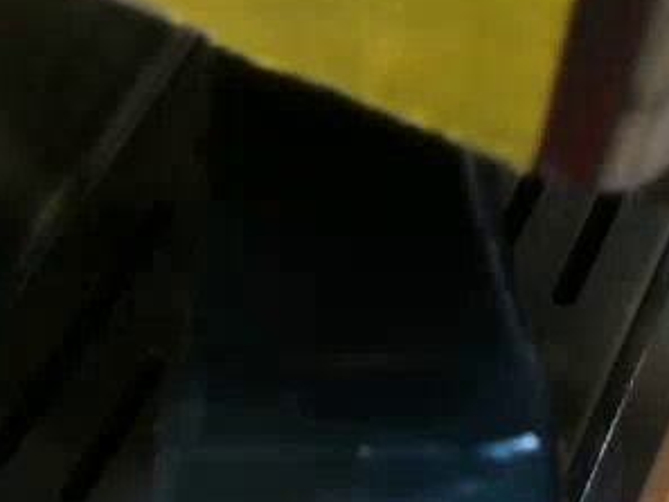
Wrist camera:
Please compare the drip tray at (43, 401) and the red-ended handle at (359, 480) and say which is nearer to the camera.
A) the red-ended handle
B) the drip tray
A) the red-ended handle
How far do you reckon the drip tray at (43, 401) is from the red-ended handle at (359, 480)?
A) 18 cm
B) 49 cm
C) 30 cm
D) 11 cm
A) 18 cm
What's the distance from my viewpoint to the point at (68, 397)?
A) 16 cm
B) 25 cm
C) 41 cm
B) 25 cm
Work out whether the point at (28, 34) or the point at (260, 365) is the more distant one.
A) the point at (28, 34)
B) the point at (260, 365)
A) the point at (28, 34)
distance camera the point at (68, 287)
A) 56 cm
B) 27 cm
B) 27 cm
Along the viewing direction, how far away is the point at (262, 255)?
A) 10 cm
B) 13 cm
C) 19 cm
A) 10 cm
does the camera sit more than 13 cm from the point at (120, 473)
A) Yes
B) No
A) Yes
